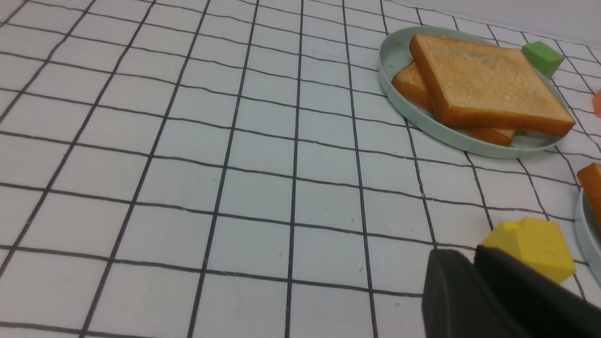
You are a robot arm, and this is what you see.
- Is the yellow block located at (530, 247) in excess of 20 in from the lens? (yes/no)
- no
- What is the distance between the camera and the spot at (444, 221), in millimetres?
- Approximately 288 mm.
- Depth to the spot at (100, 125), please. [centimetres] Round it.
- The spot at (100, 125) sits about 28 cm away.
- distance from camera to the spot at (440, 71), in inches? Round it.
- Looks like 14 in.
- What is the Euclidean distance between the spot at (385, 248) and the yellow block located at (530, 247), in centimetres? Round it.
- I get 8 cm.
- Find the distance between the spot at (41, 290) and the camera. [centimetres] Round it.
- It's about 20 cm away.
